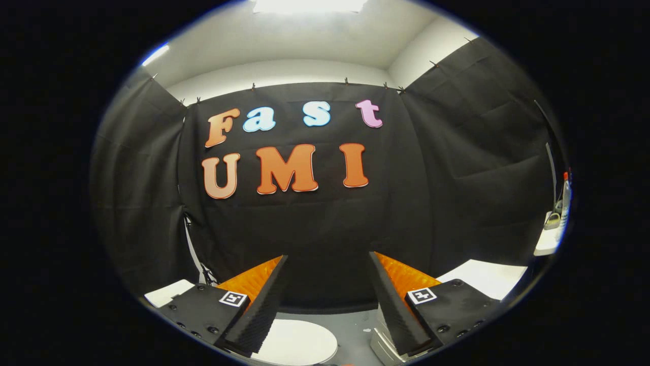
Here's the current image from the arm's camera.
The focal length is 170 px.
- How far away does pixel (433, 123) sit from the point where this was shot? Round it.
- 107 centimeters
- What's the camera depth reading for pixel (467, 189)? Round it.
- 87 centimeters
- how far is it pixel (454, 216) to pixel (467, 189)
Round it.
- 27 centimeters
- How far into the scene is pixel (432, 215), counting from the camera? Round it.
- 117 centimeters
